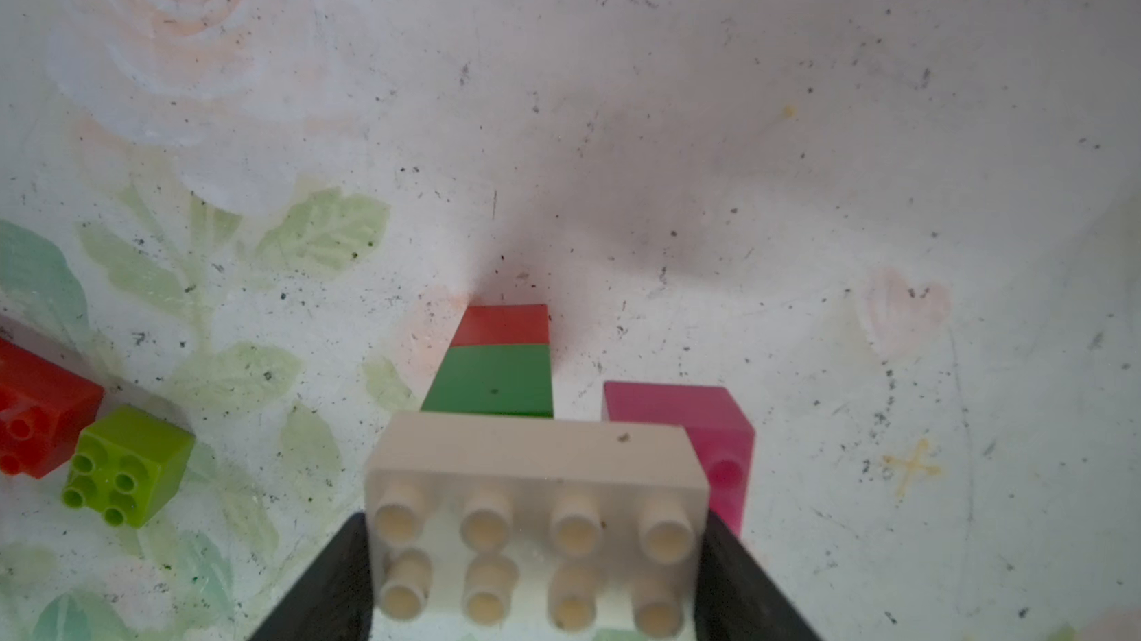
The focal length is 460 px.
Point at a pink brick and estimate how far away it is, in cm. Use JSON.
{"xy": [731, 460], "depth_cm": 11.0}
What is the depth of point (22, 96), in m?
0.168
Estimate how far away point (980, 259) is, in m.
0.175
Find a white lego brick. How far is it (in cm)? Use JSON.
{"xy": [529, 519], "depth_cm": 8.2}
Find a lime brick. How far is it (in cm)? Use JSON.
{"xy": [131, 454], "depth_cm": 17.9}
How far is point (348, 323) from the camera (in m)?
0.185
